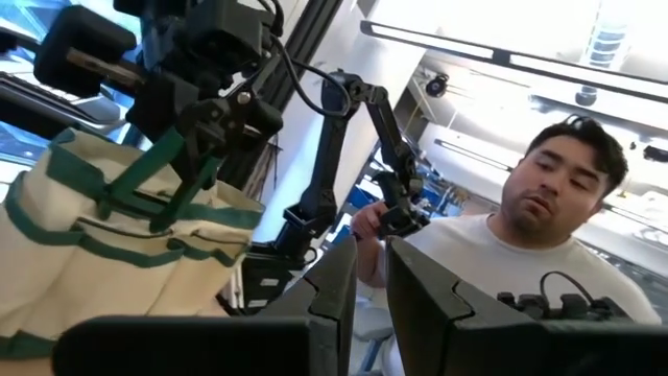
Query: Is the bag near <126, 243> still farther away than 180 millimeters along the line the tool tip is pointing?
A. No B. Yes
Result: A. No
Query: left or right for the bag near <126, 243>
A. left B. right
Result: A. left
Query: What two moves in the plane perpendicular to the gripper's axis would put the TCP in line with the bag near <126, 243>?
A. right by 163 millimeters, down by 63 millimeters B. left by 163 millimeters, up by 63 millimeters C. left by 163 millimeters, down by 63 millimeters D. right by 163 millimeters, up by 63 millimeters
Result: C. left by 163 millimeters, down by 63 millimeters
